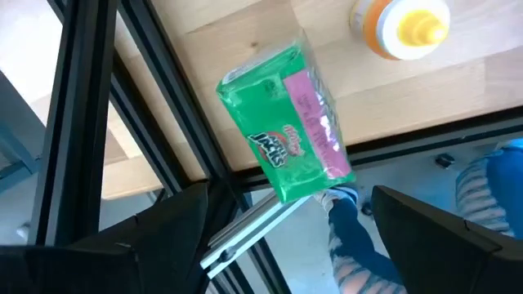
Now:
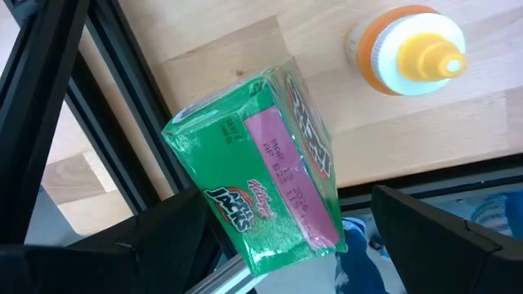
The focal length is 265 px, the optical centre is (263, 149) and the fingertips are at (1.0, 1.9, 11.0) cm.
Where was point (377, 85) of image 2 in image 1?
[379, 51]
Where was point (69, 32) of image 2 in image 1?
[108, 11]
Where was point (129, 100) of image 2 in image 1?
[154, 70]
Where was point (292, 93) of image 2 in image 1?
[310, 60]
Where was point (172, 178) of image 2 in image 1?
[193, 142]
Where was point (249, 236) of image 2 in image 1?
[282, 170]
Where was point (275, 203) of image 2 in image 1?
[304, 143]
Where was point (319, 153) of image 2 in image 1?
[330, 111]
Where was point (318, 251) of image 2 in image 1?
[333, 180]
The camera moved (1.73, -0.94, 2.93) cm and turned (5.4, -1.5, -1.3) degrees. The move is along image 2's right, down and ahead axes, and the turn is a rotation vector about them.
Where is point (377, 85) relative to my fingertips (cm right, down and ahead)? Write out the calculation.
Same point in image 1: (379, 51)
Lens distortion: small
Corrected for the turn = (379, 51) rotated by (-5.4, 1.5, 1.3) degrees = (386, 80)
Shift in x = 386 − 377 = 9 px, too small to triangulate
Depth ≈ 10.4 cm
Right of the camera = (x − centre x) × depth ÷ focal length = (377 − 263) × 10.4 ÷ 265 = 4.5 cm
Down from the camera = (y − centre y) × depth ÷ focal length = (85 − 149) × 10.4 ÷ 265 = -2.5 cm
Offset = (right, down, depth) − fingertips = (4.5, -2.5, 10.4) − (1.0, 1.9, 11.0) = (3.5, -4.4, -0.6) cm
Between the fingers? no
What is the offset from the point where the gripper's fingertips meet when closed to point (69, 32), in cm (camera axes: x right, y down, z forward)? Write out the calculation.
Same point in image 1: (108, 11)
Lens distortion: small
Corrected for the turn = (108, 11) rotated by (-5.4, 1.5, 1.3) degrees = (126, 40)
Shift in x = 126 − 69 = 57 px
Pixels from centre = 126 − 263 = -137 px
Depth = (focal length × move right − pixels from centre × move ahead) ÷ shift = (265 × 1.73 − (-137) × 2.93) ÷ 57 = (458.45 − (-401.41)) ÷ 57 = 859.86 ÷ 57 = 15.1 cm
Right of the camera ≈ -11.2 cm
Down from the camera ≈ -6.8 cm
Offset = (right, down, depth) − fingertips = (-11.2, -6.8, 15.1) − (1.0, 1.9, 11.0) = (-12.2, -8.7, 4.1) cm
Between the fingers? no
